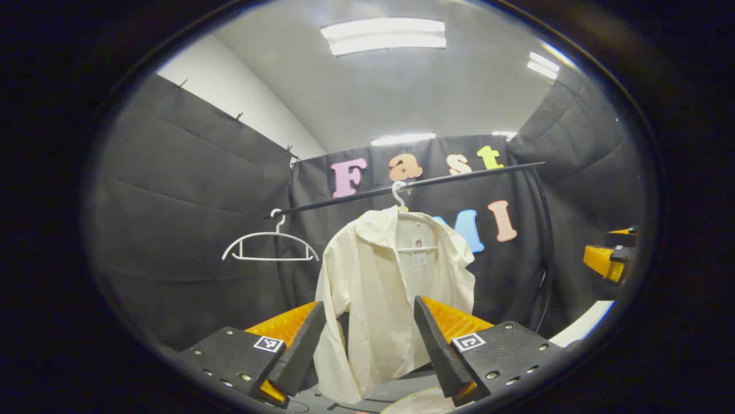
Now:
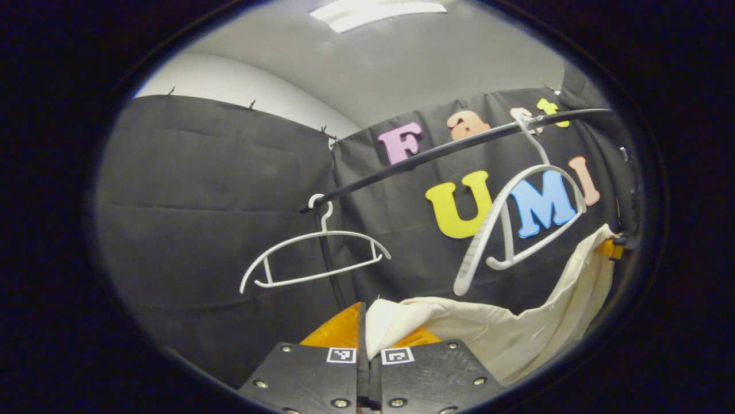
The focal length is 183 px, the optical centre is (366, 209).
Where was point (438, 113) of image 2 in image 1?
[385, 152]
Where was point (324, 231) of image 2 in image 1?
[277, 232]
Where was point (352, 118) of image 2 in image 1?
[318, 136]
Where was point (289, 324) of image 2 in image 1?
[238, 305]
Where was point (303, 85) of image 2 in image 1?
[285, 99]
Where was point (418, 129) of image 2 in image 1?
[364, 164]
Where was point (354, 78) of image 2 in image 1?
[330, 102]
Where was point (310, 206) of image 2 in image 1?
[271, 215]
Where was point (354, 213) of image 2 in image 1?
[300, 224]
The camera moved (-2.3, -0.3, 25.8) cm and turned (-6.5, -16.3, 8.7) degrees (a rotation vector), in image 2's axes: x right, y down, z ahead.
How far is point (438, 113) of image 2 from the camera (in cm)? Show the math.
Same point in image 1: (385, 152)
Lens distortion: too large to triangulate
Depth by eye ≈ 93.6 cm
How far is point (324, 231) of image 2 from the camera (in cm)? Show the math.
Same point in image 1: (277, 232)
Lens distortion: too large to triangulate
Depth by eye ≈ 37.8 cm
